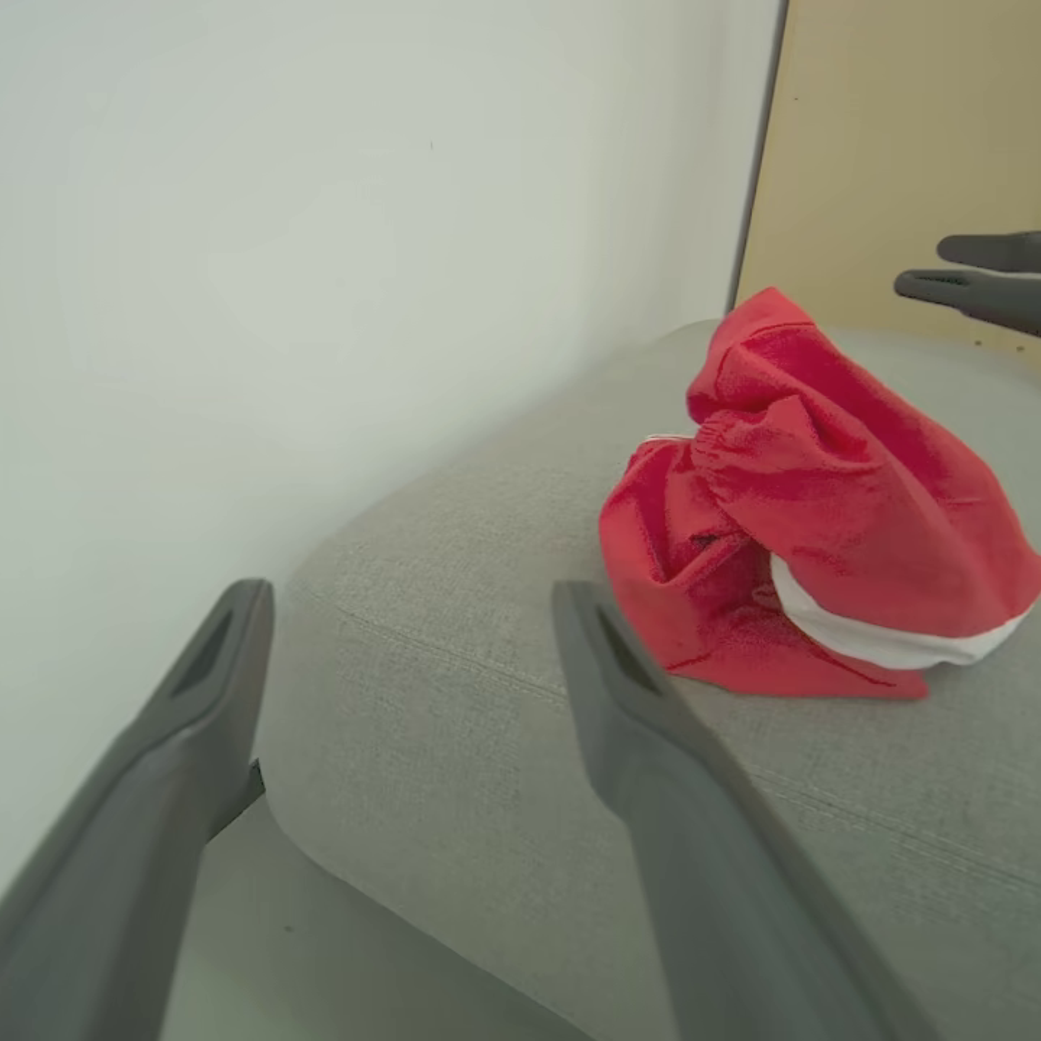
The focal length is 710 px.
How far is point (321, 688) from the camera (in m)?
0.44
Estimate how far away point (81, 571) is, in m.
0.47
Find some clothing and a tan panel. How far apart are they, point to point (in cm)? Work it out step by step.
Clothing: pixel (806, 490), depth ≈ 28.8 cm
Tan panel: pixel (949, 130), depth ≈ 130.6 cm
Gap across the image ≈ 110.1 cm
Depth gap = 130.6 - 28.8 = 101.8 cm
Straight-line distance = √(gap across the image² + depth gap²) = √(110.1² + 101.8²) = 150.0 cm
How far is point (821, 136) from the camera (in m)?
1.43
